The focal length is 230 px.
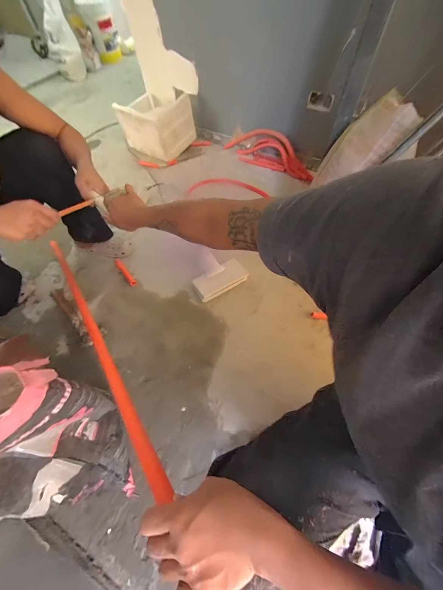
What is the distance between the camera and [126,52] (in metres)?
1.874

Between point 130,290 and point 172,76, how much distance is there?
3.779 ft

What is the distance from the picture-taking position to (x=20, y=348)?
0.801 m

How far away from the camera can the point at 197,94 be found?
1221 mm

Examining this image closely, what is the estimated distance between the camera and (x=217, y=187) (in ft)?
3.902

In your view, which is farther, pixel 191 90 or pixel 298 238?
pixel 191 90

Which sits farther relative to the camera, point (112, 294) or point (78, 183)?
point (112, 294)

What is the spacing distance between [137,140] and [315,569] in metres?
1.630

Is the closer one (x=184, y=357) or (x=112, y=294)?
(x=184, y=357)

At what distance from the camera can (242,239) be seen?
310mm

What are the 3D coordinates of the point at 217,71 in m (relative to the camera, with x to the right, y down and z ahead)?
(-0.018, -0.997, 1.009)

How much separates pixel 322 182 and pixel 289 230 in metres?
0.783

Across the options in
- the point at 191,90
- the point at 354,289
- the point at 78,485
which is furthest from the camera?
the point at 191,90

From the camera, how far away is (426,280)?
0.160 metres

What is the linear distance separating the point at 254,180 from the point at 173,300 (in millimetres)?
911

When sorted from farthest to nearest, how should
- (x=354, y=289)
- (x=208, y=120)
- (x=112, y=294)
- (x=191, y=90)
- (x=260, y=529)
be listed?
1. (x=208, y=120)
2. (x=191, y=90)
3. (x=112, y=294)
4. (x=260, y=529)
5. (x=354, y=289)

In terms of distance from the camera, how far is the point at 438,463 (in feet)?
0.579

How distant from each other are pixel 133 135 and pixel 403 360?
154.9cm

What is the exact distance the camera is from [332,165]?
0.827 metres

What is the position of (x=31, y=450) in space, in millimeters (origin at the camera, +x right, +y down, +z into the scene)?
(-378, 310, 451)

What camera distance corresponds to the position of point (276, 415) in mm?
692

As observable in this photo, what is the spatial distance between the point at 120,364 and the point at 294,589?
2.302ft

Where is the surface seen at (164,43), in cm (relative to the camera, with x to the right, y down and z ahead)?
(-26.3, -117.0, 105.2)
